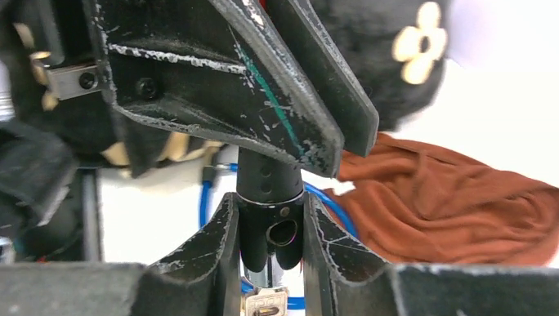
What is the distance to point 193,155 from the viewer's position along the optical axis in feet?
1.56

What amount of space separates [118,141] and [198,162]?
0.380 ft

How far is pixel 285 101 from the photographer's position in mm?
93

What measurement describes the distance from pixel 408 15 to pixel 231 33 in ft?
1.48

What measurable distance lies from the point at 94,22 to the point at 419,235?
0.40m

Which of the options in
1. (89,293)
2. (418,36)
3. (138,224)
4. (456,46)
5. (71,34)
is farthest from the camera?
(456,46)

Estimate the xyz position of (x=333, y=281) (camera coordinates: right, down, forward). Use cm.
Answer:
(1.0, 2.2, 6.3)

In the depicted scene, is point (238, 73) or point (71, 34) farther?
point (71, 34)

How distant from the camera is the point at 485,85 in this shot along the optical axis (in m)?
0.69

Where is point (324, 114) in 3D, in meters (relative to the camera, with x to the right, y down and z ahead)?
(0.012, -0.011, 0.093)

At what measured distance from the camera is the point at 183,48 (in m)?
0.11

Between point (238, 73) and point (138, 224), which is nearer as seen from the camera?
point (238, 73)

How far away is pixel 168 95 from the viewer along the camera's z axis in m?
0.12

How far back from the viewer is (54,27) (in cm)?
11.7

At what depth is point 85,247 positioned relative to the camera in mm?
393

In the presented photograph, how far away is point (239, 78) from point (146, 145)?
33.4 centimetres

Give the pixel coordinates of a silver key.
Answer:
(261, 303)

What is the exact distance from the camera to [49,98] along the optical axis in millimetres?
438
